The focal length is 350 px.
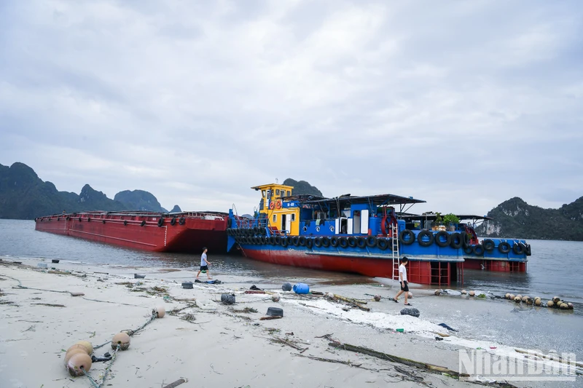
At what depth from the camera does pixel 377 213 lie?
53.4 feet

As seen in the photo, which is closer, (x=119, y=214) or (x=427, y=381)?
(x=427, y=381)

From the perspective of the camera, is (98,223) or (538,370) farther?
(98,223)

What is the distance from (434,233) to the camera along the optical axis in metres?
14.0

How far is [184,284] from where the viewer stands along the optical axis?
8969mm

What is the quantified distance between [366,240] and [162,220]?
594 inches

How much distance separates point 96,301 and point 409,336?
205 inches

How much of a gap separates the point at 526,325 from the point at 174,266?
14377 millimetres

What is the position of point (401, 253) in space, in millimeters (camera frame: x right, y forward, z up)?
(4553, 14570, -2481)

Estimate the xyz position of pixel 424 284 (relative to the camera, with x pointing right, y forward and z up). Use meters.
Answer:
(5.22, 13.77, -3.55)

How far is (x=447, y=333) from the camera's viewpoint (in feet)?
19.8

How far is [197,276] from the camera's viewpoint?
470 inches

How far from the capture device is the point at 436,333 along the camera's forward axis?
5949 millimetres

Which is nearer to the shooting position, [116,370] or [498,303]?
[116,370]

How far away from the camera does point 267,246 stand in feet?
67.4

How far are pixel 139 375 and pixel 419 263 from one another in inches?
506

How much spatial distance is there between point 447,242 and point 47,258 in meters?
19.4

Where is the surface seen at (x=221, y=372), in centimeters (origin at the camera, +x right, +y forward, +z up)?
(-68, 342, -174)

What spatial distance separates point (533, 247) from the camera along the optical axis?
70.2 meters

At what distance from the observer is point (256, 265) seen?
1931 cm

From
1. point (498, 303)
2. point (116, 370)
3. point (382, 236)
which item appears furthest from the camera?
point (382, 236)

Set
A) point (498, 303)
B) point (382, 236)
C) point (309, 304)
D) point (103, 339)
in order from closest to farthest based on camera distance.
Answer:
point (103, 339)
point (309, 304)
point (498, 303)
point (382, 236)

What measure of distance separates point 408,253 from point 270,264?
826 cm
